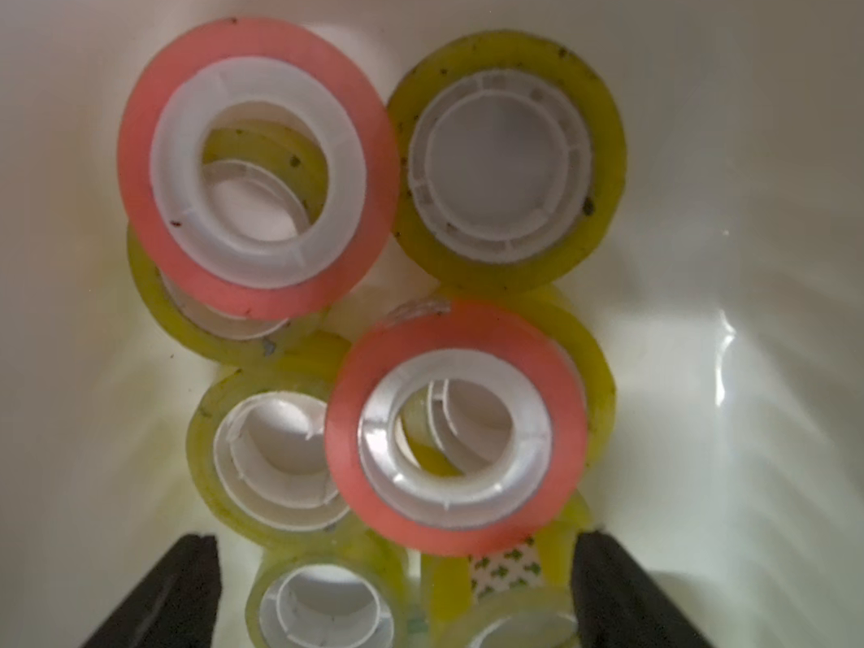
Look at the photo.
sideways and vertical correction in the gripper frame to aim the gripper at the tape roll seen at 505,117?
Right by 2.3 cm and up by 6.1 cm.
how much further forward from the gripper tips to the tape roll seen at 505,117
4.8 cm.
